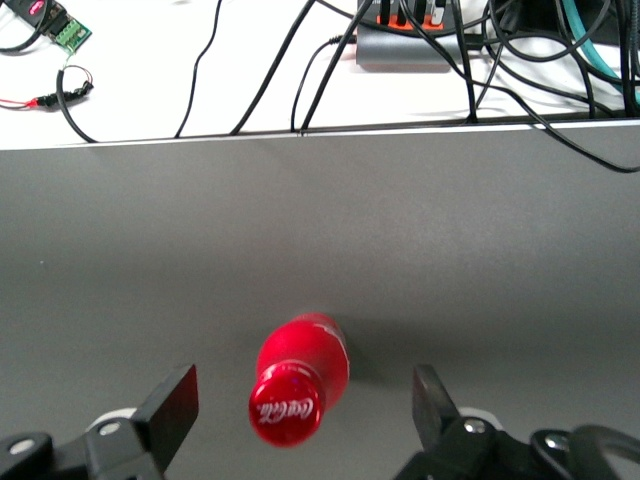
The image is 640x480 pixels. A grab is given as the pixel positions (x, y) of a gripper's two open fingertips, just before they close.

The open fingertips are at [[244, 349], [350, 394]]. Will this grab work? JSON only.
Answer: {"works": true}

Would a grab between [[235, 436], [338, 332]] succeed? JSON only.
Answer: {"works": true}

